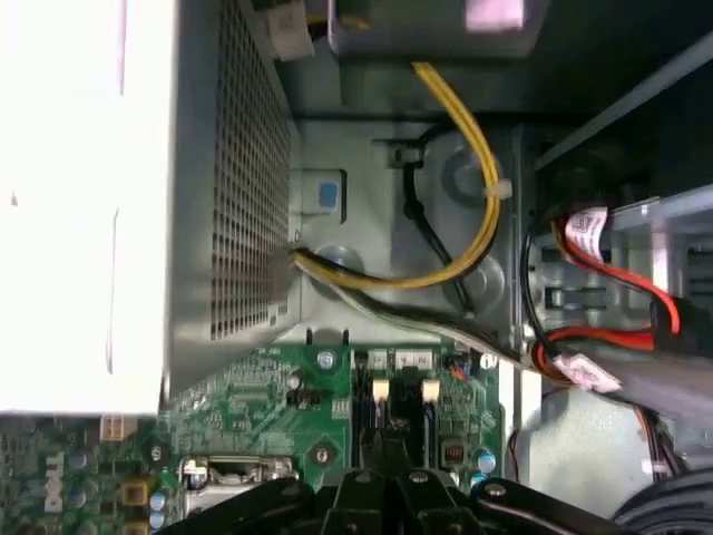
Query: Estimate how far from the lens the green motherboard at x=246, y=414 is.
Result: That's 7.9 inches.
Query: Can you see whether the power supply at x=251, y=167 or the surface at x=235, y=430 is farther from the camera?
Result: The surface at x=235, y=430 is farther.
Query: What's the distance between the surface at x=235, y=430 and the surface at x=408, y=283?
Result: Looks like 4.2 inches.
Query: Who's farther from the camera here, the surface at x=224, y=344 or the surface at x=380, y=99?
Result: the surface at x=380, y=99
